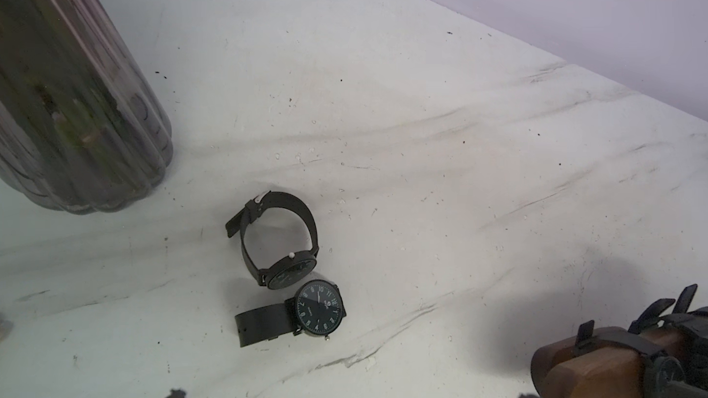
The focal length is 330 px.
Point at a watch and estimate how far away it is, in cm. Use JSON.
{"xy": [312, 314], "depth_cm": 24.8}
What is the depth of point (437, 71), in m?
0.403
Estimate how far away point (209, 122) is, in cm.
29.0
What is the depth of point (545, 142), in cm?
42.1
